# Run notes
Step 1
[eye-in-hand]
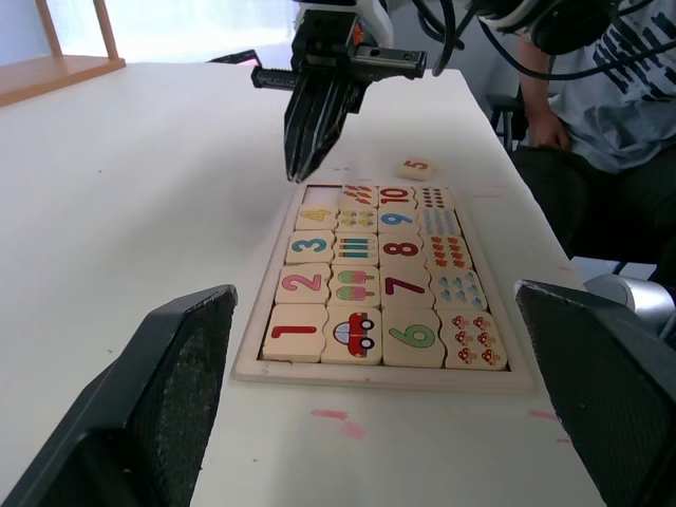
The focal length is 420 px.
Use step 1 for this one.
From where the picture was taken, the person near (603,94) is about 885 mm away.
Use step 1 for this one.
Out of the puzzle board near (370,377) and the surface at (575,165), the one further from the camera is the surface at (575,165).
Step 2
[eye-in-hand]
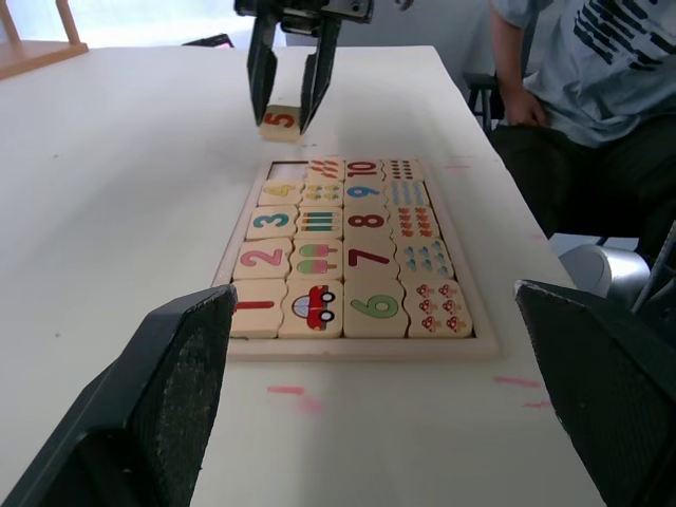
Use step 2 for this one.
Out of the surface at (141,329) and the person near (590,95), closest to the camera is the surface at (141,329).
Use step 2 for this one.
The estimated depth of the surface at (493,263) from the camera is 222 mm.
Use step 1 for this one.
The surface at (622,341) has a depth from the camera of 67 mm.
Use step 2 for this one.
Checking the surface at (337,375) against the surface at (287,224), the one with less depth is the surface at (337,375).
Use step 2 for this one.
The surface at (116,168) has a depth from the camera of 322 mm.
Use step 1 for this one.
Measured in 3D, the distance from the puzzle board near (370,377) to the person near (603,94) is 984 mm.
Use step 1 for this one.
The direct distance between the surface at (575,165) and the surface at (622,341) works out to 996 mm.
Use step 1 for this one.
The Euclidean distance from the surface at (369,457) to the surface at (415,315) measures 78 mm.
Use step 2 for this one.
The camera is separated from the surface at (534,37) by 982 mm.
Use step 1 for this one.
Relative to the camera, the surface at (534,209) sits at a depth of 314 mm.
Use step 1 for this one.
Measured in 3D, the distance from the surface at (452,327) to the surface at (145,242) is 197 mm.
